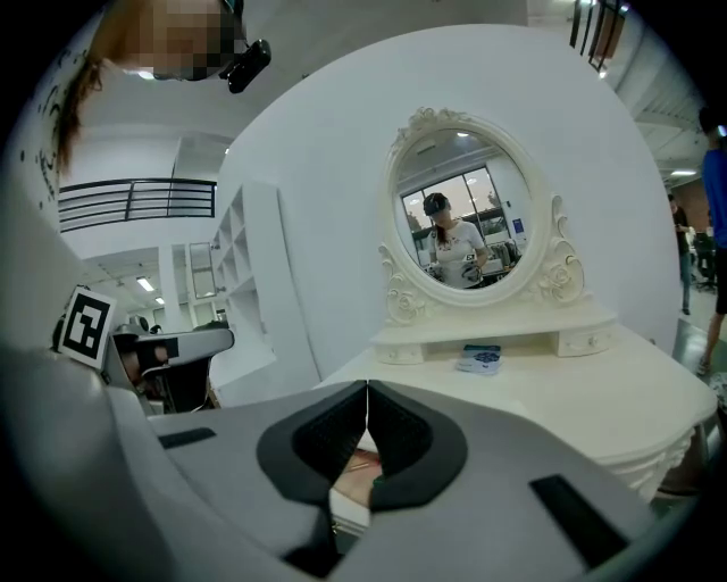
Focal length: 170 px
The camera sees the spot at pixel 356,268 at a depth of 0.77m.
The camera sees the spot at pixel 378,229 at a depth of 0.67m.
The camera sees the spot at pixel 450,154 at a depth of 0.46m.
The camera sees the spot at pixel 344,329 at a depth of 0.88m.
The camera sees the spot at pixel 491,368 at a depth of 0.36m.
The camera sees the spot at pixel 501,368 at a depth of 0.35m.
